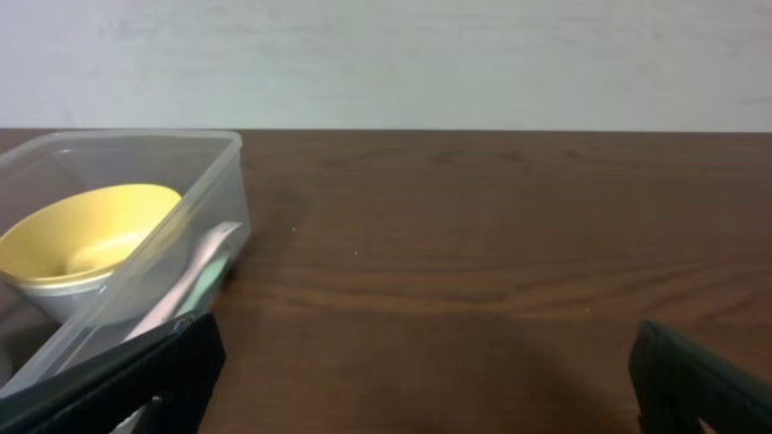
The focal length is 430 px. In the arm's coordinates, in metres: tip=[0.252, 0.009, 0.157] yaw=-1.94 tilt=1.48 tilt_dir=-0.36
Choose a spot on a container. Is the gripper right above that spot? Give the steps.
Container: at (69, 163)
Going straight down, the gripper lands: below the picture
Error right in the picture ≈ -0.312 m
Error up in the picture ≈ 0.267 m
Picture right, in the arm's axes = (cos(yaw), sin(yaw)) = (cos(-1.94), sin(-1.94)) = (-0.361, -0.933)
Picture up, in the arm's axes = (-sin(yaw), cos(yaw)) = (0.933, -0.361)
Move = error right × picture right + error up × picture up = -0.312 × (-0.361, -0.933) + 0.267 × (0.933, -0.361) = (0.362, 0.195) m
Target = tip + move = (0.252, 0.009) + (0.362, 0.195) = (0.614, 0.204) m
Length of the move = √(0.362² + 0.195²) = 0.411 m
Lined up (within 0.02 m)? 0.411 ≥ 0.02, so no
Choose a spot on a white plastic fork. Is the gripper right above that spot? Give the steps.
White plastic fork: at (213, 240)
Going straight down, the gripper lands: below the picture
Error right in the picture ≈ -0.167 m
Error up in the picture ≈ 0.201 m
Picture right, in the arm's axes = (cos(yaw), sin(yaw)) = (cos(-1.94), sin(-1.94)) = (-0.361, -0.933)
Picture up, in the arm's axes = (-sin(yaw), cos(yaw)) = (0.933, -0.361)
Move = error right × picture right + error up × picture up = -0.167 × (-0.361, -0.933) + 0.201 × (0.933, -0.361) = (0.248, 0.083) m
Target = tip + move = (0.252, 0.009) + (0.248, 0.083) = (0.500, 0.092) m
Length of the move = √(0.248² + 0.083²) = 0.262 m
Lined up (within 0.02 m)? 0.262 ≥ 0.02, so no
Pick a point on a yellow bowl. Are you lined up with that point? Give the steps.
Yellow bowl: at (66, 246)
Going straight down, the gripper lands: below the picture
Error right in the picture ≈ -0.283 m
Error up in the picture ≈ 0.198 m
Picture right, in the arm's axes = (cos(yaw), sin(yaw)) = (cos(-1.94), sin(-1.94)) = (-0.361, -0.933)
Picture up, in the arm's axes = (-sin(yaw), cos(yaw)) = (0.933, -0.361)
Move = error right × picture right + error up × picture up = -0.283 × (-0.361, -0.933) + 0.198 × (0.933, -0.361) = (0.287, 0.193) m
Target = tip + move = (0.252, 0.009) + (0.287, 0.193) = (0.539, 0.202) m
Length of the move = √(0.287² + 0.193²) = 0.346 m
Lined up (within 0.02 m)? 0.346 ≥ 0.02, so no
